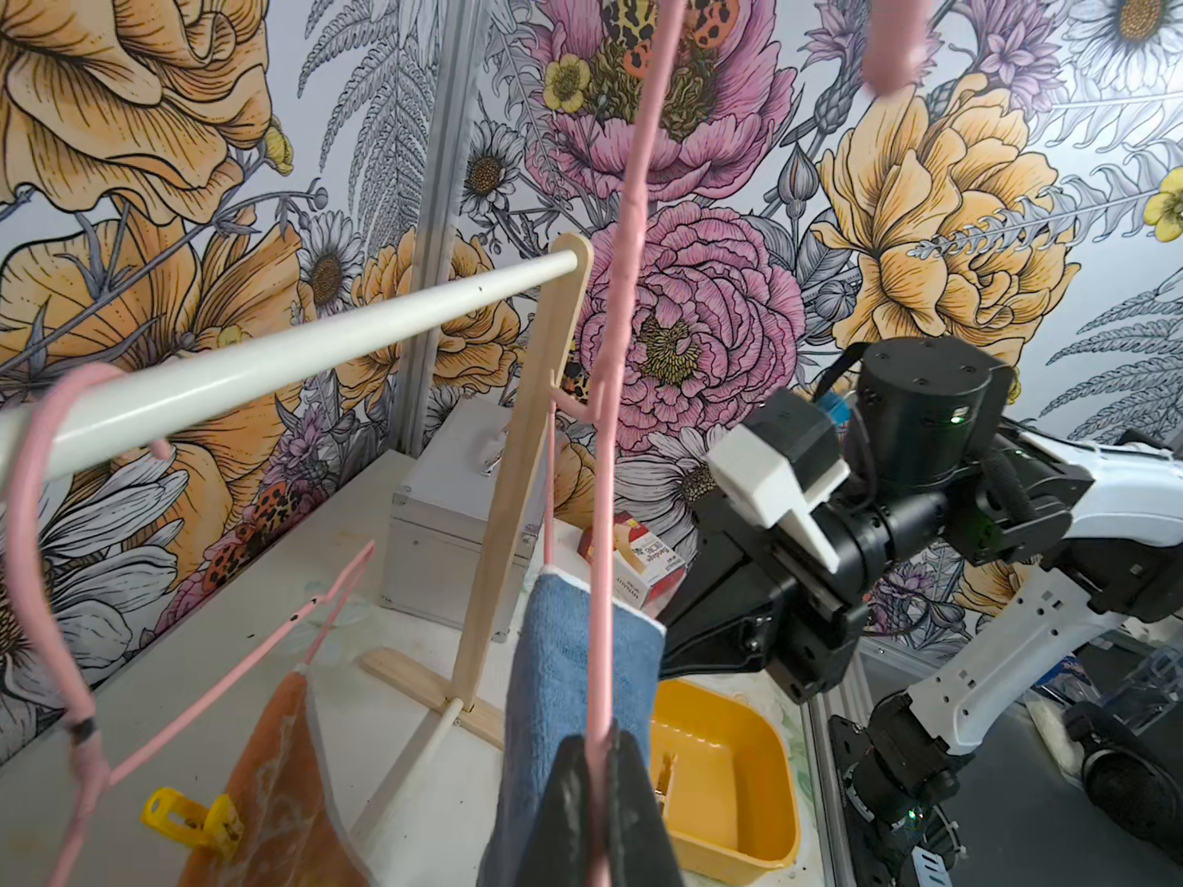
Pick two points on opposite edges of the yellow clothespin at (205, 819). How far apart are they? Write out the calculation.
Real size ≈ 4.0 cm
Opposite edges: (149, 798), (242, 833)
Apparent size = √((242 - 149)² + (833 - 798)²) = 99 px
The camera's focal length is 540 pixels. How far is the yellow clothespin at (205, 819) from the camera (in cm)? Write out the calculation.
Depth = focal length · real size / apparent size = 540 · 4.0 / 99 = 21.8 cm
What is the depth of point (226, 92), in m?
0.407
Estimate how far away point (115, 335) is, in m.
0.393
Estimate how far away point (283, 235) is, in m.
0.517
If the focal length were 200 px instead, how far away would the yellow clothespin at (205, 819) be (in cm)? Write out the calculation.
Depth = focal length · real size / apparent size = 200 · 4.0 / 99 = 8.1 cm
